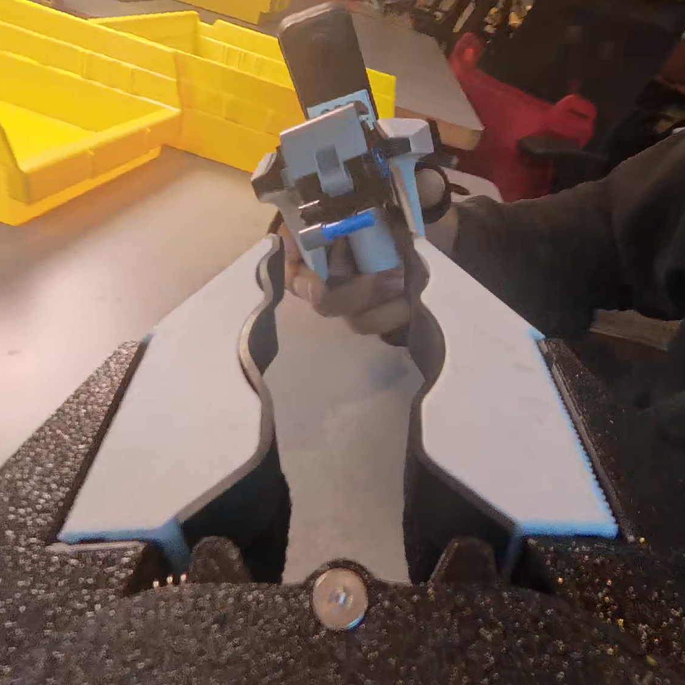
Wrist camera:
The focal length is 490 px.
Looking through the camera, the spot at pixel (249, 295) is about 0.11 m away.
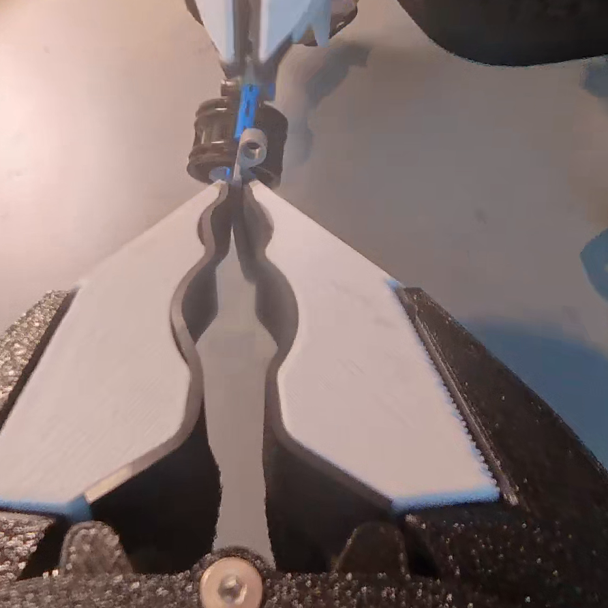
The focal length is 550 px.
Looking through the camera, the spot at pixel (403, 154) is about 0.27 m away.
